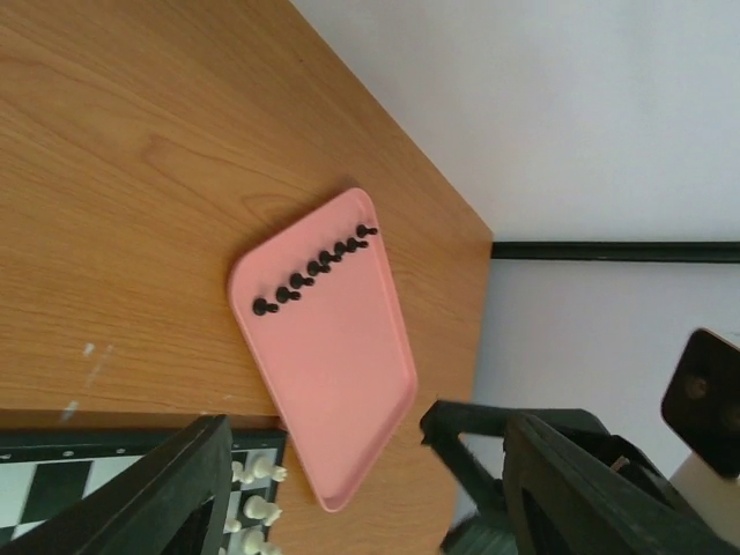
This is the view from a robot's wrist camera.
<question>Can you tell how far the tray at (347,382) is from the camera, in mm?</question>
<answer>Close to 513 millimetres.</answer>
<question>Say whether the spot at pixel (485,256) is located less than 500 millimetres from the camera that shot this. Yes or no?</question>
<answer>no</answer>
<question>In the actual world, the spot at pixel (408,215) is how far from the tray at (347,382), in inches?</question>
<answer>Just about 9.5 inches.</answer>
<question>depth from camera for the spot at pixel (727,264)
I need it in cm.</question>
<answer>Roughly 73.8 centimetres.</answer>
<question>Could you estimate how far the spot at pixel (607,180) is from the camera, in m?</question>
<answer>0.620 metres.</answer>
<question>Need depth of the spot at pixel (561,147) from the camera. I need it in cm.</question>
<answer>Roughly 56.5 centimetres.</answer>
